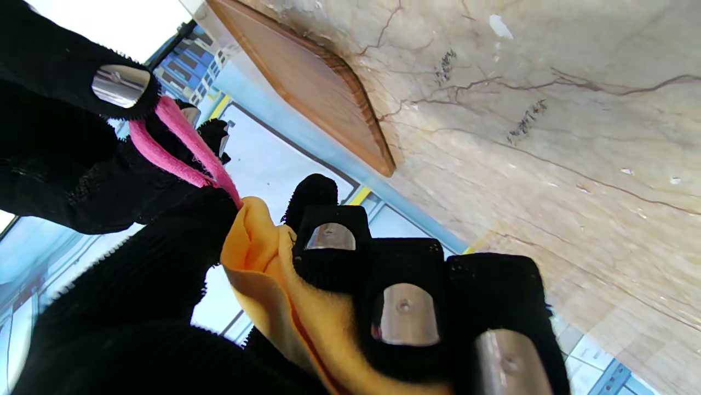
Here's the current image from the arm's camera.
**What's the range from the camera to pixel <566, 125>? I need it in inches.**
5.5 inches

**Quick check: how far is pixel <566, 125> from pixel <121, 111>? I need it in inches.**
7.2 inches

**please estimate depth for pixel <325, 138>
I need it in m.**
0.665 metres

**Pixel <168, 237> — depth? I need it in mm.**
68 millimetres

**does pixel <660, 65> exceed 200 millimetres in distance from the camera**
No

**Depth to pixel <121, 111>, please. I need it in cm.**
9.7 centimetres

